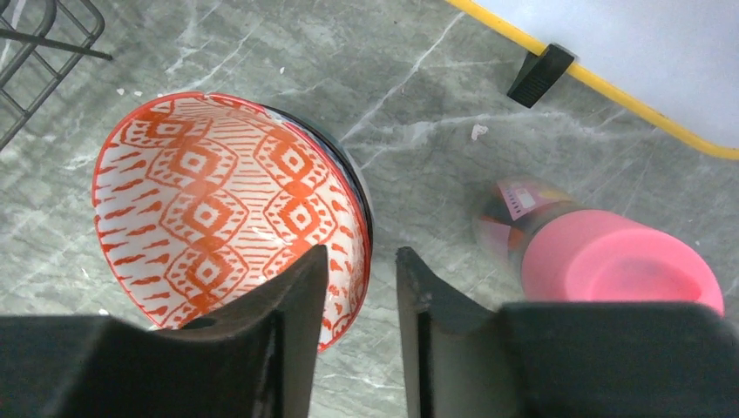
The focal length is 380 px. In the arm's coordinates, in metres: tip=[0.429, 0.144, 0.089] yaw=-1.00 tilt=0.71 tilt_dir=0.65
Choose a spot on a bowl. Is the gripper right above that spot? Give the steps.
Bowl: pixel (229, 187)
Going straight down, the gripper lands at: (361, 254)
Offset right in the image ≈ -0.070 m
Offset up in the image ≈ 0.022 m
Image right, in the arm's axes = (cos(yaw), sin(yaw)) = (cos(-1.00), sin(-1.00)) = (0.540, -0.841)
Image up, in the arm's axes = (-sin(yaw), cos(yaw)) = (0.841, 0.540)
Move = offset right · image right + offset up · image up = -0.070 · (0.540, -0.841) + 0.022 · (0.841, 0.540) = (-0.019, 0.071) m
Goal = tip + move = (0.429, 0.144) + (-0.019, 0.071) = (0.410, 0.215) m
Distance to move = √((-0.019)² + 0.071²) = 0.073 m
Lined up (within 0.02 m)? 0.073 ≥ 0.02, so no
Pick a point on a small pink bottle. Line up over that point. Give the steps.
Small pink bottle: pixel (586, 254)
Going straight down, the gripper lands at: (361, 254)
Offset right in the image ≈ 0.066 m
Offset up in the image ≈ 0.014 m
Image right, in the arm's axes = (cos(yaw), sin(yaw)) = (cos(-1.00), sin(-1.00)) = (0.540, -0.841)
Image up, in the arm's axes = (-sin(yaw), cos(yaw)) = (0.841, 0.540)
Move = offset right · image right + offset up · image up = 0.066 · (0.540, -0.841) + 0.014 · (0.841, 0.540) = (0.047, -0.048) m
Goal = tip + move = (0.429, 0.144) + (0.047, -0.048) = (0.476, 0.096) m
Distance to move = √(0.047² + (-0.048)²) = 0.067 m
Already lined up (within 0.02 m)? 0.067 ≥ 0.02, so no
